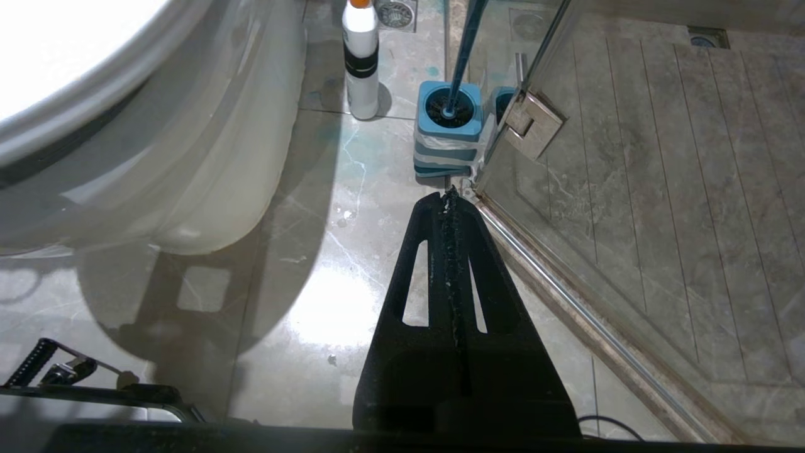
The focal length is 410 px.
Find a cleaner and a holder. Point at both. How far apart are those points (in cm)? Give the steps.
Cleaner: pixel (362, 63), depth ≈ 66.3 cm
Holder: pixel (447, 126), depth ≈ 63.8 cm
Difference across the image ≈ 17.4 cm
Depth difference = 66.3 - 63.8 = 2.5 cm
Straight-line distance = sqrt(difference across the image^2 + depth difference^2) = sqrt(17.4^2 + 2.5^2) = 17.6 cm
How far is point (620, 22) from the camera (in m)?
0.349
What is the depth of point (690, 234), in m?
0.448
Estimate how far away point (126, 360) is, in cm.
65.1
